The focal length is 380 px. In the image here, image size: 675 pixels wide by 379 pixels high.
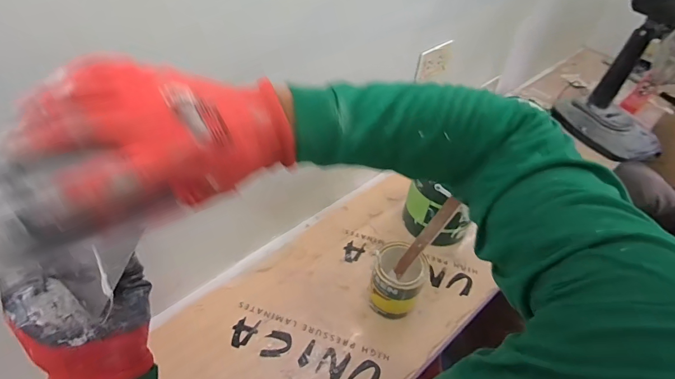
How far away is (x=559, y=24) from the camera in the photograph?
1652 mm

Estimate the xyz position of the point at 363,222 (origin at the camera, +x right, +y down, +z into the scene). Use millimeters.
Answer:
(66, 84, 963)

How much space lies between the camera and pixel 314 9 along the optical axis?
88.1 cm

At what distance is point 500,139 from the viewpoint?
1.072 feet

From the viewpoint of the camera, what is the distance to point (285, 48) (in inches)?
33.33

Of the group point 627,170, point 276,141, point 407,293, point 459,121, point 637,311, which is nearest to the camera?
point 637,311

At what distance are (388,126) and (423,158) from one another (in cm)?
5.3

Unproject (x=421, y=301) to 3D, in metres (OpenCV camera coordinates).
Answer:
(0.182, 0.244, 0.824)

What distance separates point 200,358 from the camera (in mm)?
715

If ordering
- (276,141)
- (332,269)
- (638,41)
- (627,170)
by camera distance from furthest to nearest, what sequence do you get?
(627,170), (638,41), (332,269), (276,141)

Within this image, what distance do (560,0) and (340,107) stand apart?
167.6 centimetres

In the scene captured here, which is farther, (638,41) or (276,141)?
(638,41)

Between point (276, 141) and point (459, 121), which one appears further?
point (459, 121)

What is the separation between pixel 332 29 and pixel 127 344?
31.68 inches

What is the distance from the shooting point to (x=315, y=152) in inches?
11.75

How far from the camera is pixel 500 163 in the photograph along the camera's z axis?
31.8cm

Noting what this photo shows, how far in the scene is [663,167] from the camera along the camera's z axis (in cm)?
209.7

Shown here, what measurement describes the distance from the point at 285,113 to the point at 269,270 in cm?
63.6

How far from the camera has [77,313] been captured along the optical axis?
11.54 inches

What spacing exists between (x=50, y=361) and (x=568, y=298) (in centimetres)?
36.6

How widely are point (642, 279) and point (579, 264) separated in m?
0.035

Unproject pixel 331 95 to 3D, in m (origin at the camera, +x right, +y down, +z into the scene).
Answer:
(-0.005, -0.074, 0.300)
